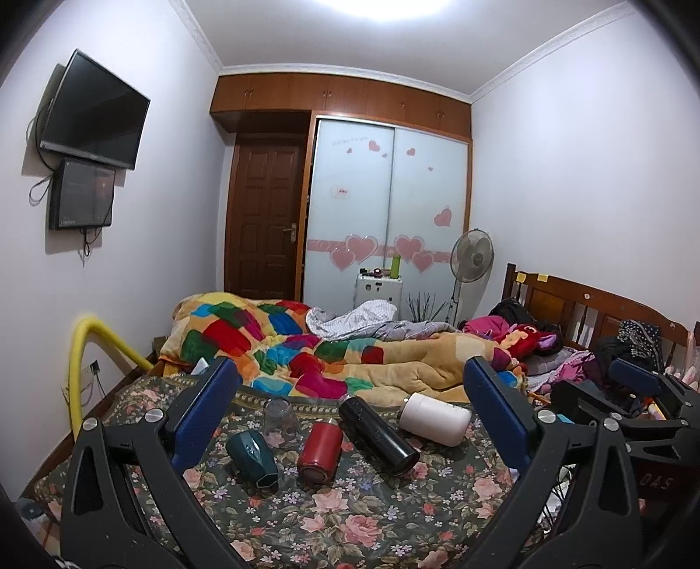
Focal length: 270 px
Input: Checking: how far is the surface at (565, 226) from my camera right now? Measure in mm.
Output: Around 1197 millimeters.
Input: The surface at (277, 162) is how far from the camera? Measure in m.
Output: 2.745 meters or so.
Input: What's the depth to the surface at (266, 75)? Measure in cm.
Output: Looks like 193.7 centimeters.
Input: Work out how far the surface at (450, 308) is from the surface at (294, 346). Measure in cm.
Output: About 167.4 centimeters, straight-line.
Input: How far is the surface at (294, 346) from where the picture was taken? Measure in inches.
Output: Roughly 40.2 inches from the viewpoint.
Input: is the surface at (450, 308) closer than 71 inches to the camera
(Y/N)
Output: N
